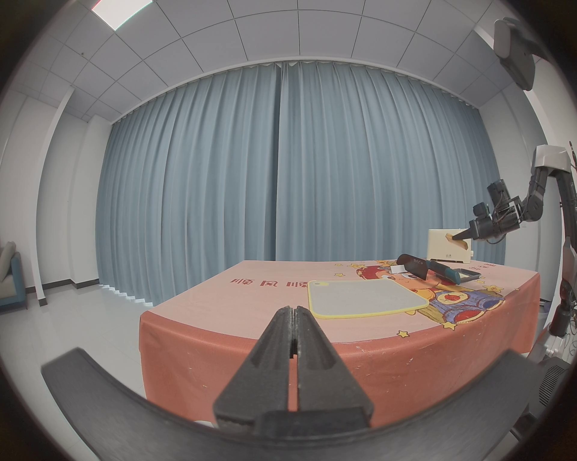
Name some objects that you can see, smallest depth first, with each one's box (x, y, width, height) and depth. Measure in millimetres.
white cutting board: [308, 278, 121, 41], 323 mm
blue curtain: [96, 62, 403, 243], 1251 mm

